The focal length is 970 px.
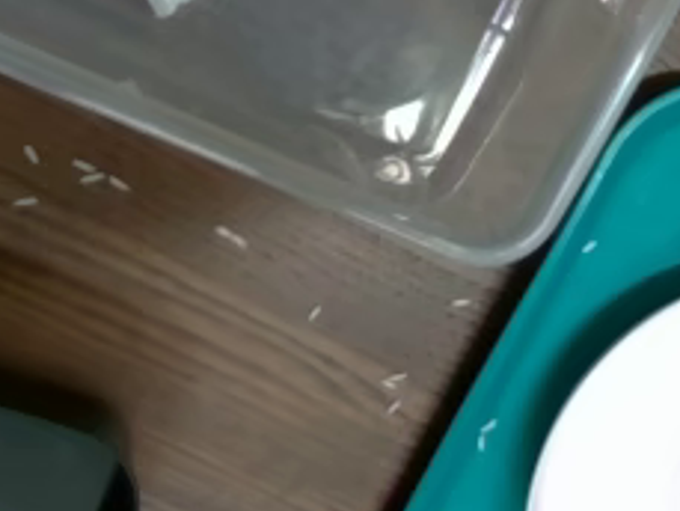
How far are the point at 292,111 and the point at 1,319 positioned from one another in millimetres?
114

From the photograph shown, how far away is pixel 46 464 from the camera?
340 millimetres

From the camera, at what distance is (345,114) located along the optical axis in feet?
1.046

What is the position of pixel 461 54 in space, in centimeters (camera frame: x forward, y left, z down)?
(31.7, -4.1, -6.6)

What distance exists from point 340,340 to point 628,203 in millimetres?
112

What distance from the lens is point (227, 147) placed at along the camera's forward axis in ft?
1.055

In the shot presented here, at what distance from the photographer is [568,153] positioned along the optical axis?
9.01 inches

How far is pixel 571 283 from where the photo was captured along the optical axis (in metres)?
0.339

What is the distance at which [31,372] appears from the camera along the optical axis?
0.336 meters

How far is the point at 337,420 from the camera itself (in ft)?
1.140

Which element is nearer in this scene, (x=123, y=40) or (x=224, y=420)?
(x=123, y=40)

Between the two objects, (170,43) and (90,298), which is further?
(90,298)

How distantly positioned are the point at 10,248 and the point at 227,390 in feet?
0.268

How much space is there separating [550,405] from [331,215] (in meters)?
0.107

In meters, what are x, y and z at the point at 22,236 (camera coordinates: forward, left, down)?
(0.326, 0.097, -0.006)

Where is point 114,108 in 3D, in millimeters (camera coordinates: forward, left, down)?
(313, 67, -45)

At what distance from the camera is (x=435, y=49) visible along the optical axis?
31.6cm

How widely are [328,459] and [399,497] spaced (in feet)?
0.102

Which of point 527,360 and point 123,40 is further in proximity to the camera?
point 527,360

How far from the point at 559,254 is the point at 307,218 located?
8.6 centimetres

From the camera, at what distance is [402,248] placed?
335 mm
